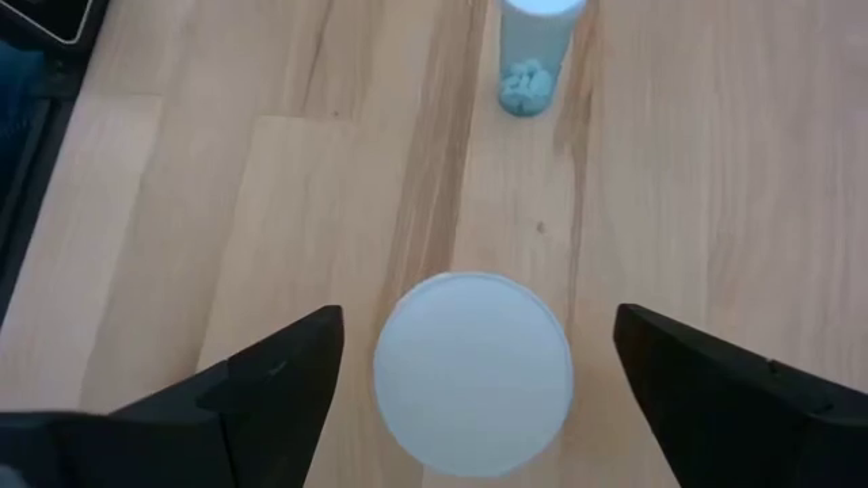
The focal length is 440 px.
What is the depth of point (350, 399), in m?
0.163
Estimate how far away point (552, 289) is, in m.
0.164
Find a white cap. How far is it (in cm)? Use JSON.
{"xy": [472, 373], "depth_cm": 9.6}
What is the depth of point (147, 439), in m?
0.045
